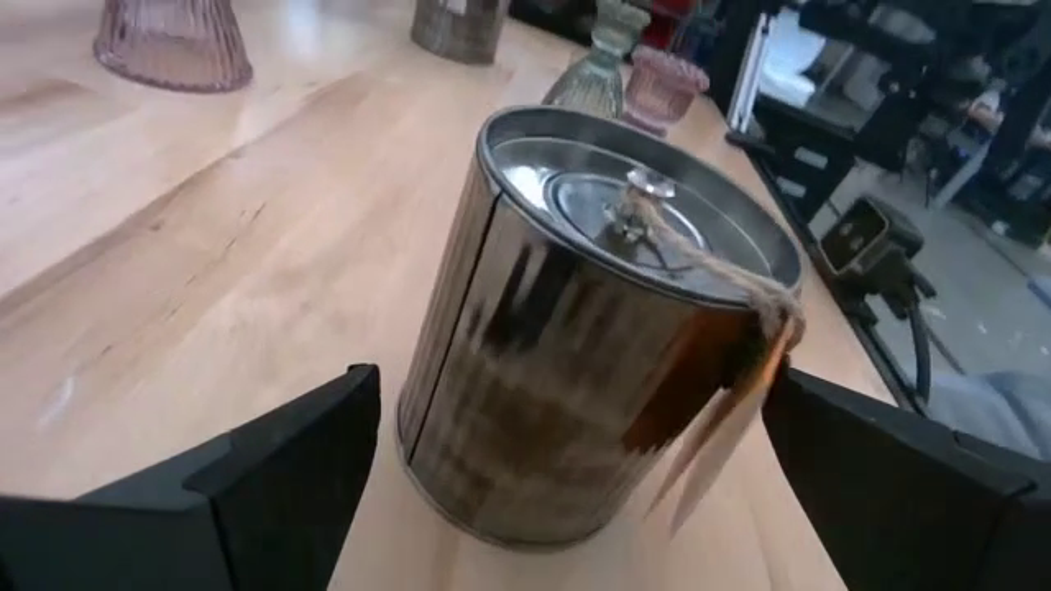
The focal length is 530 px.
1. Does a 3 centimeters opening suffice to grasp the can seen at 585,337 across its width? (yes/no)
no
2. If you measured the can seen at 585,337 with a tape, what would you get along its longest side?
11.1 centimeters
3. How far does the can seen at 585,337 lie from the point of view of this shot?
9.6 centimeters
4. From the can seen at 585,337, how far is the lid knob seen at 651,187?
4.0 centimeters
